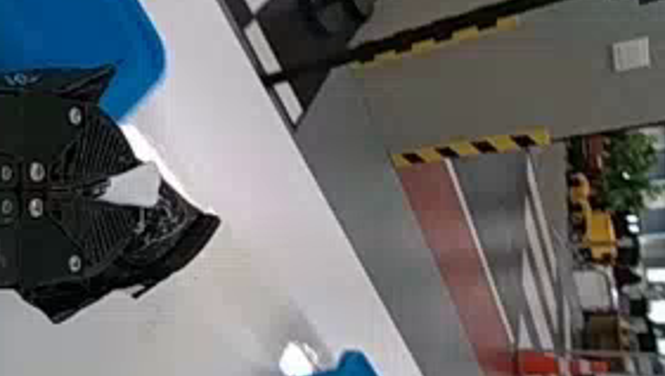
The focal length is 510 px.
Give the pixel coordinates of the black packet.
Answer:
(171, 247)

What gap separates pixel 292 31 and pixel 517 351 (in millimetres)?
4055

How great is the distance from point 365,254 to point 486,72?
1008 millimetres

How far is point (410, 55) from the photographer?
2.408m

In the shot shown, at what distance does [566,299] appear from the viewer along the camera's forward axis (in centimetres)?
787.8

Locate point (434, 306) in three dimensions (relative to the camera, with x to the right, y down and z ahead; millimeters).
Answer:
(630, 743, 3254)

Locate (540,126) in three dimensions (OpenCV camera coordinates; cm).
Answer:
(96.8, -28.8, 246.1)

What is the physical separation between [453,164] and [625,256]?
5060 millimetres

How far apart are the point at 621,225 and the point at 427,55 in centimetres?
655.6

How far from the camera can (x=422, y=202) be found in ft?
10.643

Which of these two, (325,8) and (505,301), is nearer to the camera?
(325,8)

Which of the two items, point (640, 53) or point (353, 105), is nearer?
point (640, 53)

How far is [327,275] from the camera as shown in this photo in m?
0.621

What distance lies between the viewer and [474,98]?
8.062ft

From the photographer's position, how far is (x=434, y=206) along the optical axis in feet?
11.290

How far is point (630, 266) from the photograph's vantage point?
24.730 ft

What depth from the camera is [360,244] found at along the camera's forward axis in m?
2.450
